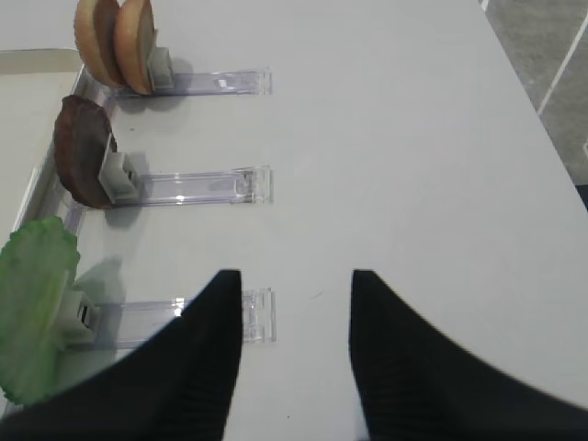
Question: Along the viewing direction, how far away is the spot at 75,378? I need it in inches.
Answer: Approximately 12.3 in.

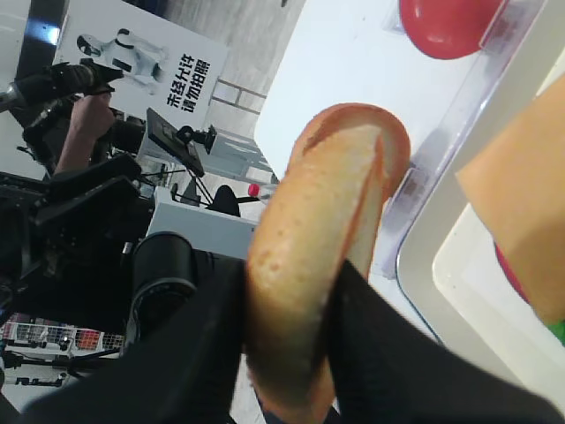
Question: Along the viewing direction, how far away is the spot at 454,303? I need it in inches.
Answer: Approximately 11.0 in.

